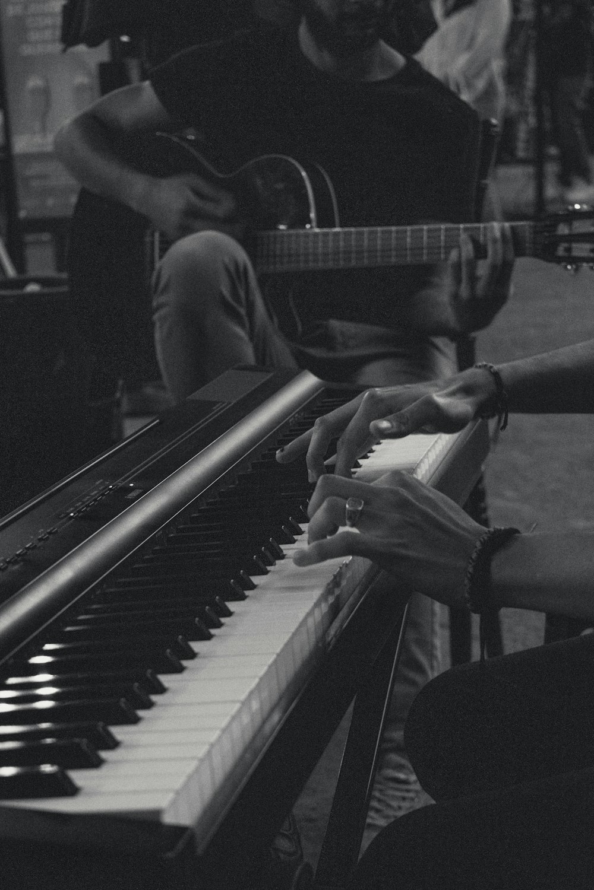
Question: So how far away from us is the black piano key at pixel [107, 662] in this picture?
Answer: Its depth is about 1.07 metres.

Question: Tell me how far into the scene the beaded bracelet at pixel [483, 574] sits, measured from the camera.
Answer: Close to 1.21 metres.

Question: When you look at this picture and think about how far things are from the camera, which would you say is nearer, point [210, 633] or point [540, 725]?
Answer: It's point [210, 633].

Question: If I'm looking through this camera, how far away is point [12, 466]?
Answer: It's 1.41 metres away.

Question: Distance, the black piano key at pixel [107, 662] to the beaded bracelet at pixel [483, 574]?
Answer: Close to 0.29 metres.

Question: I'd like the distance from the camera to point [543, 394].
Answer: Point [543, 394] sits about 1.57 metres away.

